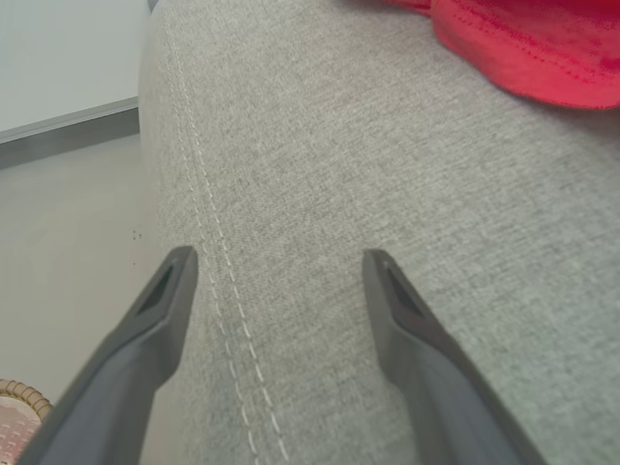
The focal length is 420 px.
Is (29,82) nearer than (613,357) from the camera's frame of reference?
No

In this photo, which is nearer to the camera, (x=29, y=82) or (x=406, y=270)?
(x=406, y=270)

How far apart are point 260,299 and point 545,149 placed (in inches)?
3.43

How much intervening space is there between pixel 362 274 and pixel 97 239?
0.567 metres

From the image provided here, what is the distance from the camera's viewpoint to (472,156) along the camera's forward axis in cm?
12.0

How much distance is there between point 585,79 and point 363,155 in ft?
0.209

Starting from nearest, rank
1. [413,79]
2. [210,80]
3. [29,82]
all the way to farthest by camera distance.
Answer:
1. [413,79]
2. [210,80]
3. [29,82]

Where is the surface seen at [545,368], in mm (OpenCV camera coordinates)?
(47, 27, 87)

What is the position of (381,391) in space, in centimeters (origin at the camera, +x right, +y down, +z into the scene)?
(1.5, 3.5, 9.3)

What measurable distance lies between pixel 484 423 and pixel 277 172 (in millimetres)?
96

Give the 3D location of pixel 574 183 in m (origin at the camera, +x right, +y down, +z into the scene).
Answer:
(0.065, -0.012, 0.108)

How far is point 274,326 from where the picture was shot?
0.363 feet

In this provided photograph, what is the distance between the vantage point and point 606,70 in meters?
0.121

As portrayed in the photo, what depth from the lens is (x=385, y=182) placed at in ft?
0.401

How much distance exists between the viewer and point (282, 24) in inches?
7.60

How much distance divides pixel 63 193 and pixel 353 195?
666 mm

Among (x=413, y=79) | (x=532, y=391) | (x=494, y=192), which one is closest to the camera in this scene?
(x=532, y=391)

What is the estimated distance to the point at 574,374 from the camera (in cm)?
8.5

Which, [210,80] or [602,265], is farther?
[210,80]

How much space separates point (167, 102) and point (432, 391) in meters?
0.190

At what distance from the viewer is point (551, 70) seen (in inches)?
4.92

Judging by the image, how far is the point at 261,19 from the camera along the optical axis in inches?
7.98

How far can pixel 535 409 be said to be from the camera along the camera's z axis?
0.275 ft
